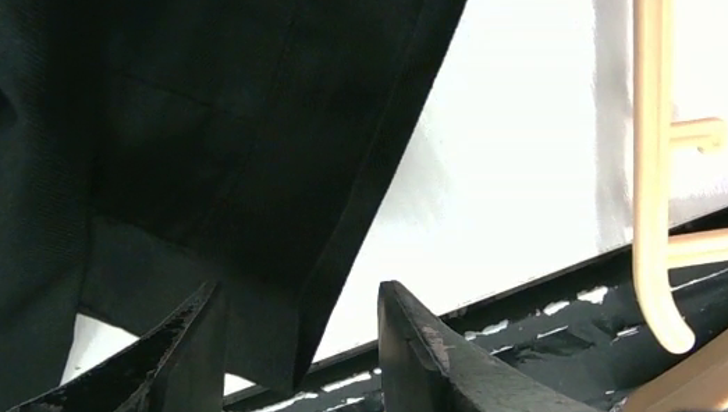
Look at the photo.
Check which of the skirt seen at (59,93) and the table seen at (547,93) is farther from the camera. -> Seen from the camera, of the skirt seen at (59,93) and the table seen at (547,93) the further one is the table.
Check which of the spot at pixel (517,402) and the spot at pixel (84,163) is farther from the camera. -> Seen from the camera, of the spot at pixel (517,402) and the spot at pixel (84,163) the further one is the spot at pixel (84,163).
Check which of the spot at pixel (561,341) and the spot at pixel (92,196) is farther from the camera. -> Seen from the camera, of the spot at pixel (561,341) and the spot at pixel (92,196) the further one is the spot at pixel (561,341).
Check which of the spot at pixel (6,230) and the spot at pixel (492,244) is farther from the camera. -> Seen from the camera, of the spot at pixel (6,230) and the spot at pixel (492,244) the further one is the spot at pixel (492,244).
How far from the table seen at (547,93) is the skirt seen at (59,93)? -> Measured in 3D, the distance from the skirt seen at (59,93) to the table seen at (547,93) is 136mm.
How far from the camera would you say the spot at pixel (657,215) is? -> From the lens, the spot at pixel (657,215) is about 178mm away.
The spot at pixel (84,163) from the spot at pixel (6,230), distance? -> The 3D distance between the spot at pixel (84,163) and the spot at pixel (6,230) comes to 28mm.
